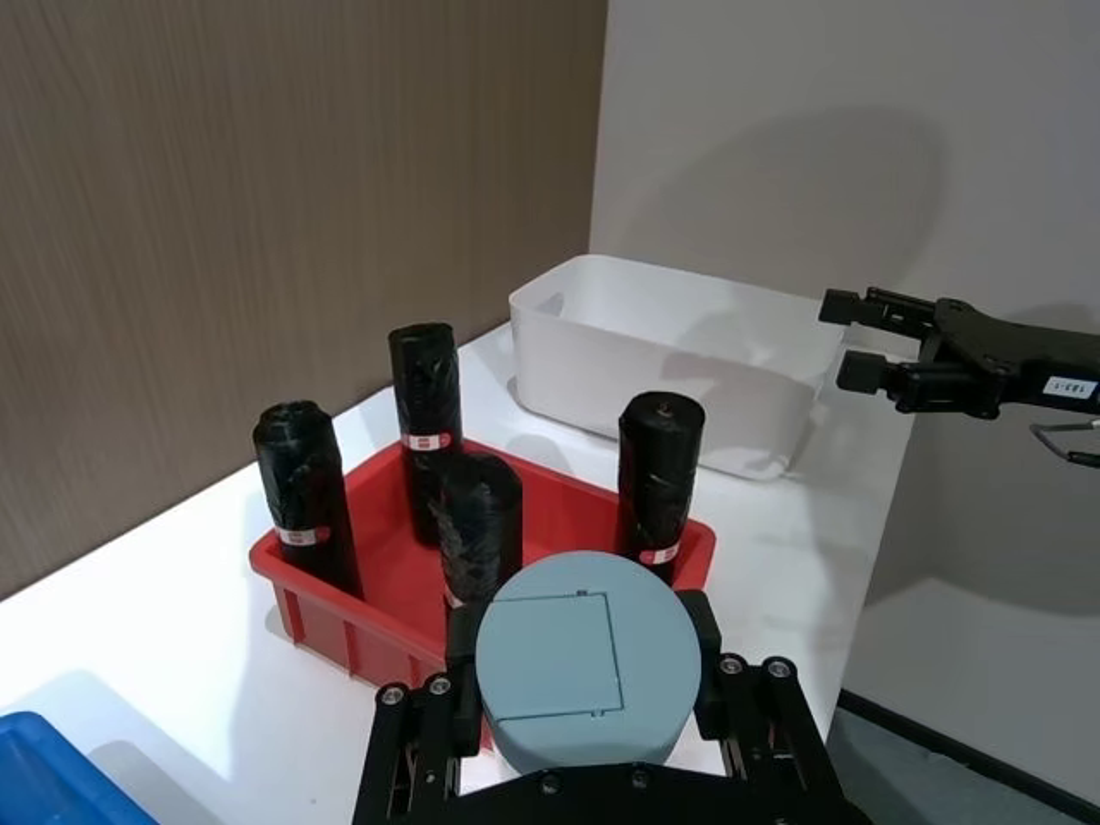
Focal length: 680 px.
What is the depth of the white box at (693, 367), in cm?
60.5
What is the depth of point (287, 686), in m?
0.404
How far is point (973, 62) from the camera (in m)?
0.709
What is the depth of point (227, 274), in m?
0.530
